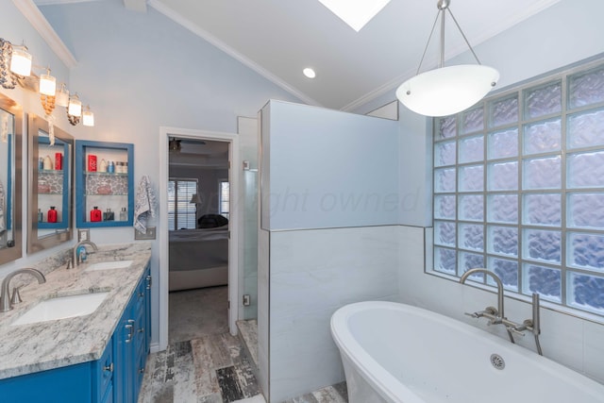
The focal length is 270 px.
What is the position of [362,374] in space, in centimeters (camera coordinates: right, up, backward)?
(30, -84, -130)

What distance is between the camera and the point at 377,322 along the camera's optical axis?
192 cm

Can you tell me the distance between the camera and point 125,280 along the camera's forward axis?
1.70 m

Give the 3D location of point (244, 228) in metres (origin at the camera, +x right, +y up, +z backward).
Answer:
(-0.61, -0.29, -2.87)

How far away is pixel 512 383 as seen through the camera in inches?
54.6

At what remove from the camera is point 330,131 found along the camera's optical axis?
6.68ft

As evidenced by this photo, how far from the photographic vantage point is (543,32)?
55.6 inches

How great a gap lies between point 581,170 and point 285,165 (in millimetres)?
1627

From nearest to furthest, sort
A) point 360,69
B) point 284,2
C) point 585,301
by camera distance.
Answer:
point 585,301 → point 284,2 → point 360,69

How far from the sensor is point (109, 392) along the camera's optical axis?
44.7 inches

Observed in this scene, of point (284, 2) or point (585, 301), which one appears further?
point (284, 2)

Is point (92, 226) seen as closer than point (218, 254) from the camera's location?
Yes

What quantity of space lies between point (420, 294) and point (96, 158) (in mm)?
2984

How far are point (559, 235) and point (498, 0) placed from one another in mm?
1315

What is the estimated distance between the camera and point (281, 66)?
2.73 meters

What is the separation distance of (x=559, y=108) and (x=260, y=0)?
206cm

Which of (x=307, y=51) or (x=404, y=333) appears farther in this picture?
(x=307, y=51)

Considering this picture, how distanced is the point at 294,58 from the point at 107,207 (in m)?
2.20

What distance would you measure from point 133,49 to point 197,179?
15.0ft

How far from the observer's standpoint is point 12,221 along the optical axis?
58.1 inches

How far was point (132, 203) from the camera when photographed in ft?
8.01

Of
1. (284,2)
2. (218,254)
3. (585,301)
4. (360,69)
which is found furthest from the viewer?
(218,254)

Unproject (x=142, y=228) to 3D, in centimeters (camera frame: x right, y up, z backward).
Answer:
(-145, -25, -242)
